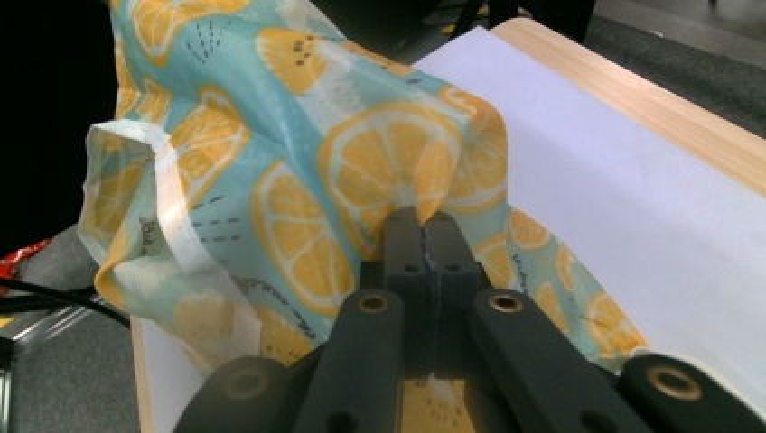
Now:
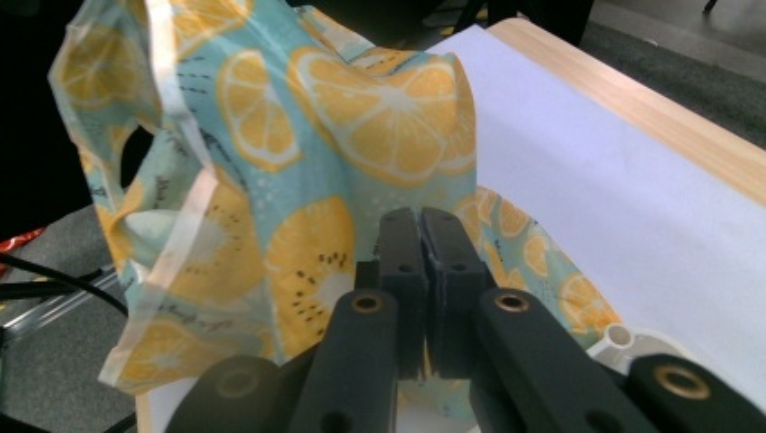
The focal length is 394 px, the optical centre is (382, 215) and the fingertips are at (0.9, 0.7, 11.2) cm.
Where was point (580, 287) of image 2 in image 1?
[607, 307]
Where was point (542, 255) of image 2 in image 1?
[568, 268]
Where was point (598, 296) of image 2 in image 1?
[624, 317]
